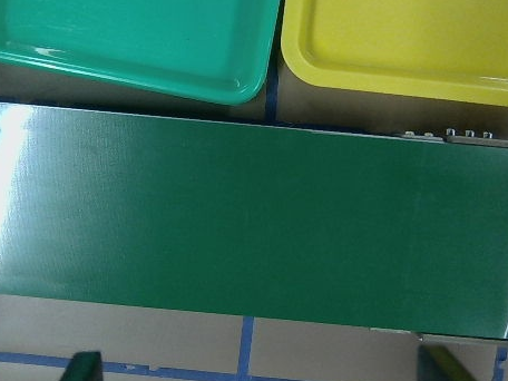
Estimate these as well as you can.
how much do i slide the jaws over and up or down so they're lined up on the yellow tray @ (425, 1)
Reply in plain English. Jog 16.3 centimeters right and 17.2 centimeters up.
